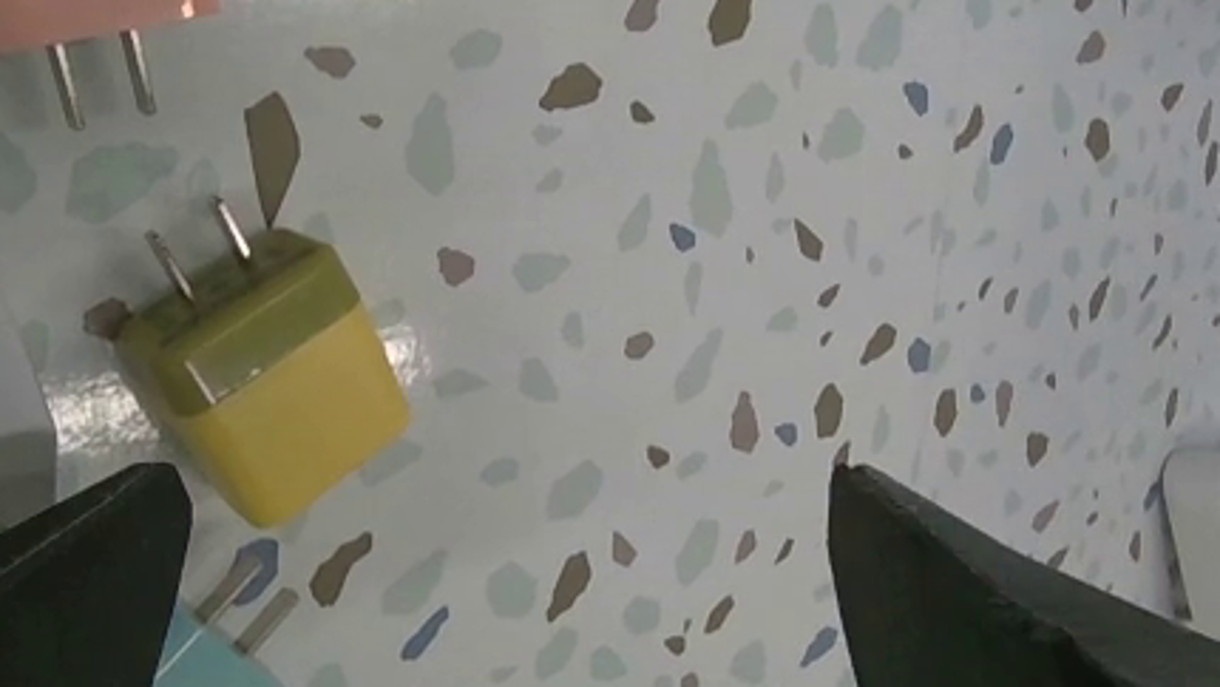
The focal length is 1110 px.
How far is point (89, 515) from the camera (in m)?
0.119
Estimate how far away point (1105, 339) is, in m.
0.475
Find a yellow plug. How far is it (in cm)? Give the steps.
Location: (262, 370)
Endpoints: (196, 272), (353, 470)
Size in pixels = sqrt((353 - 196)^2 + (470 - 272)^2) = 253 px
True size: about 5.0 cm
Depth = focal length * true size / size in pixels = 1110 * 5.0 / 253 = 21.9 cm
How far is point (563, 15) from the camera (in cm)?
26.2
